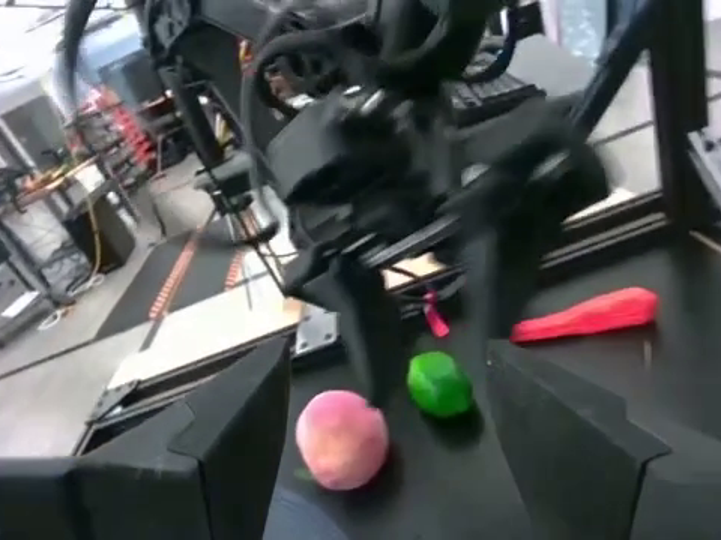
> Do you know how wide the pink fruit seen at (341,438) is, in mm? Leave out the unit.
73
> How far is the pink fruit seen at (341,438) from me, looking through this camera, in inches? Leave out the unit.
14.6
